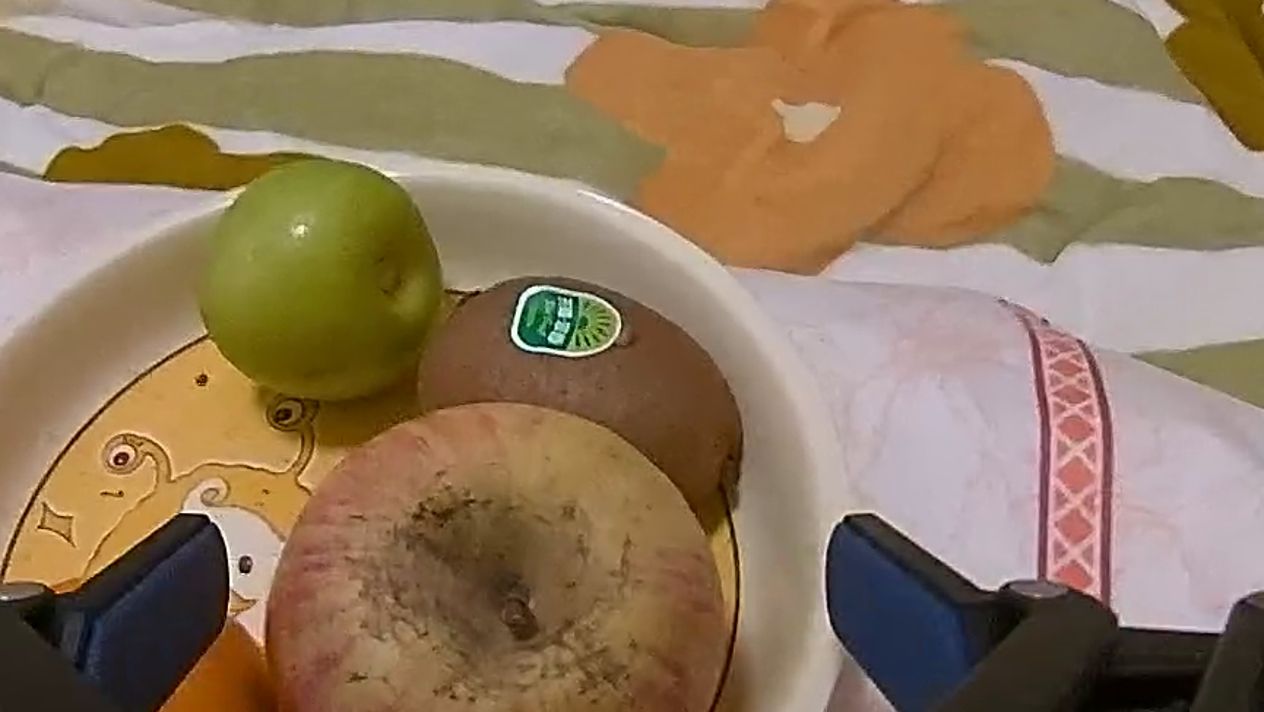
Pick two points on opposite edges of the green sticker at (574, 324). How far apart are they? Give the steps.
True size ~ 2.1 cm
Edge pixels: (513, 315), (622, 331)
Size in the image = sqrt((622 - 513)**2 + (331 - 315)**2) = 110 px
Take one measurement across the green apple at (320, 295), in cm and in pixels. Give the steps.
True size ~ 5.2 cm
Edge pixels: (293, 395), (356, 165)
Size in the image = sqrt((356 - 293)**2 + (395 - 165)**2) = 238 px
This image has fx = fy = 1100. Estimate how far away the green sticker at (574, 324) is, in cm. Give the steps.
Depth = focal length * true size / size in the image = 1100 * 2.1 / 110 = 21.0 cm
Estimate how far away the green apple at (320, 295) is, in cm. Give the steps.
Depth = focal length * true size / size in the image = 1100 * 5.2 / 238 = 24.0 cm
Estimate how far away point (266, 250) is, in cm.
22.9
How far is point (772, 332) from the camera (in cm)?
21.7
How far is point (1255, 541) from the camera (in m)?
0.191
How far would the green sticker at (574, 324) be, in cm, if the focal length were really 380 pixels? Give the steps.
Depth = focal length * true size / size in the image = 380 * 2.1 / 110 = 7.3 cm
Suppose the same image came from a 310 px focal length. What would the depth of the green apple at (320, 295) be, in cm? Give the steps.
Depth = focal length * true size / size in the image = 310 * 5.2 / 238 = 6.8 cm
